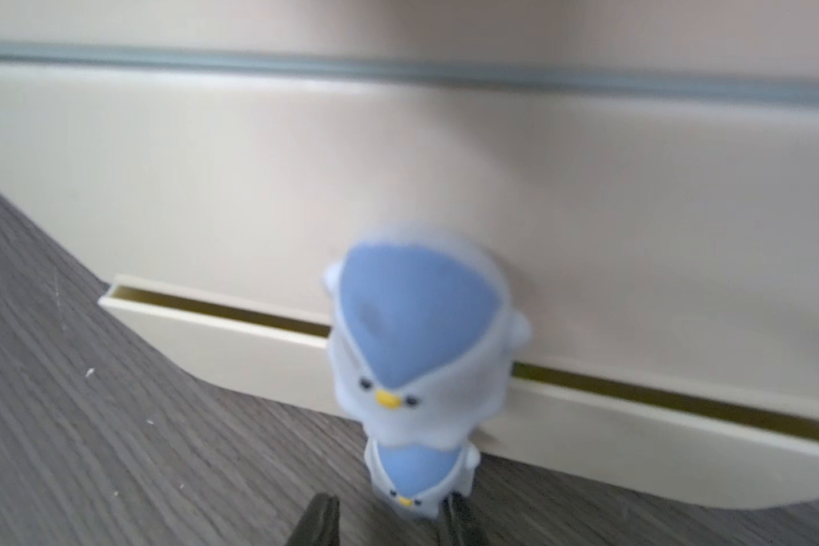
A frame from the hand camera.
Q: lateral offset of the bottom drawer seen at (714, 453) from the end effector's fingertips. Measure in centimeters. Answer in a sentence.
The off-center distance of the bottom drawer seen at (714, 453) from the gripper centerline is 6.4 centimeters right.
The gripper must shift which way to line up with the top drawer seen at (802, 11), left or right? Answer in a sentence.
In the photo, the top drawer seen at (802, 11) is found to the right of the gripper.
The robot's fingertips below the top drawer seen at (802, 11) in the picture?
Yes.
